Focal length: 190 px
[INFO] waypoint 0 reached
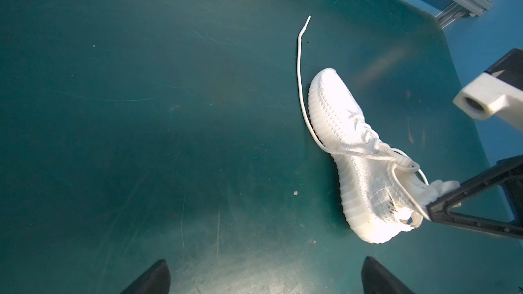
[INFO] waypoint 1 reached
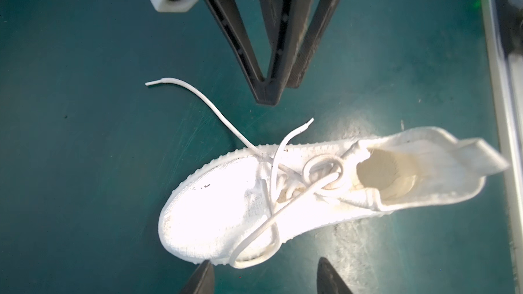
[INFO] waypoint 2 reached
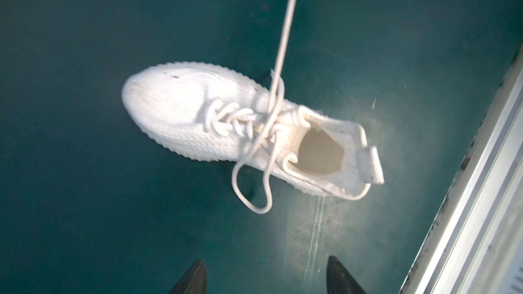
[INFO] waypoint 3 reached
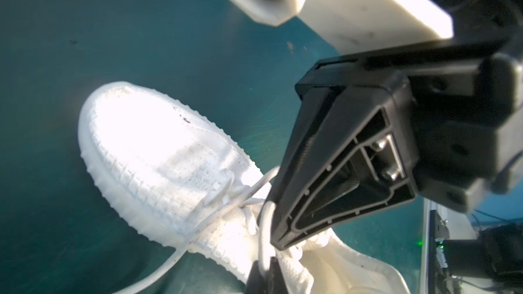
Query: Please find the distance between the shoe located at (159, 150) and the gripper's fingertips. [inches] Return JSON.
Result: {"estimate_in": 3.5}
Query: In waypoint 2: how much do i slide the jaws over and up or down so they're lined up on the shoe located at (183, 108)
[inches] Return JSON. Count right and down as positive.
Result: {"right_in": -2.9, "down_in": -1.6}
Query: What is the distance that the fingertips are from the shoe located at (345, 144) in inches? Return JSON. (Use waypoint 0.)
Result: {"estimate_in": 7.9}
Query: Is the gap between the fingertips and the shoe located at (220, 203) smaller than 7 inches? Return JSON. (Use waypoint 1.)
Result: {"estimate": true}
